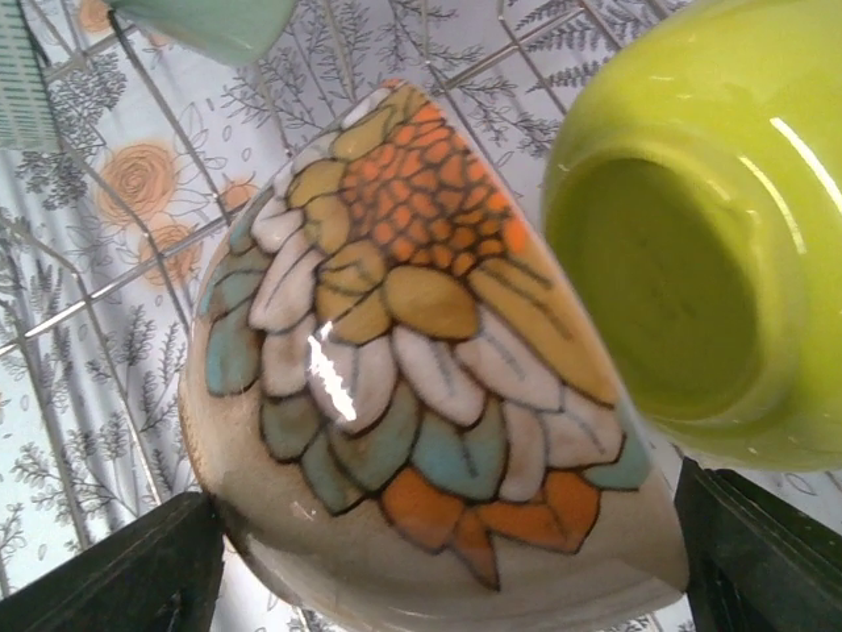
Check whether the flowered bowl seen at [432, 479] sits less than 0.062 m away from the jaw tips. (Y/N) Y.
